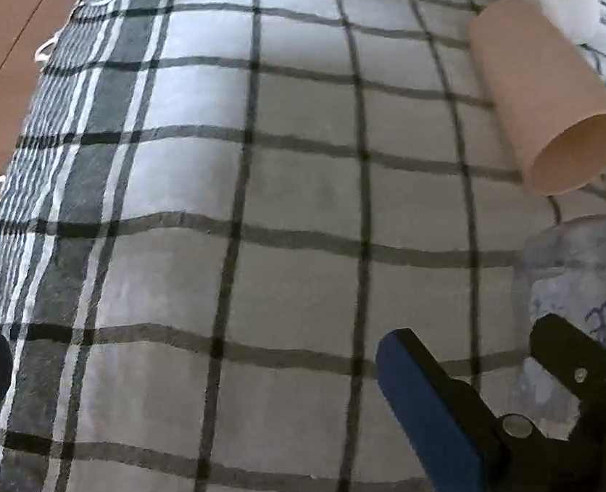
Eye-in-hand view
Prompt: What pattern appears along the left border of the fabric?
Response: The left border of the fabric has dark and white stripes.

Prompt: If I'm looking through this camera, how far away is the surface at [75, 116]? Give it in inches. Return JSON.
Response: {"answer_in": 8.4}

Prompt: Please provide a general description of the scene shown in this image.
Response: A light cloth with dark crossing lines and a striped border covers most of the view. A tan cylindrical object, open at the visible end, lies at the upper right, with a translucent object below it. Parts of a dark gripper with a blue section are visible at the lower right.

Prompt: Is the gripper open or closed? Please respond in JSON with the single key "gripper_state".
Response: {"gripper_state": "open"}

Prompt: Depth reading at the surface at [428, 301]? Give it in inches. Return JSON.
Response: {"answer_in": 8.0}

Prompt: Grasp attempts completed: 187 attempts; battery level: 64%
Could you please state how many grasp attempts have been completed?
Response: A total of 187 grasp attempts have been completed.

Prompt: I'm checking: the surface at [106, 256] further than 14 inches from the camera? Return JSON.
Response: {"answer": false}

Prompt: What's the distance to the checked cloth at [234, 187] from the camera position? Give it in inches. Return JSON.
Response: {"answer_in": 8.2}

